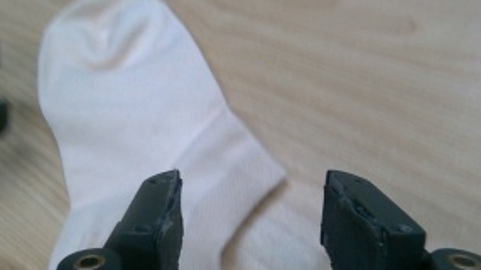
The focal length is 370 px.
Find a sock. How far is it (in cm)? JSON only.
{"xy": [144, 122], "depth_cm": 17.7}
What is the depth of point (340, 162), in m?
0.147
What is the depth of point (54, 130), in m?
0.187
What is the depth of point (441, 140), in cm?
14.3
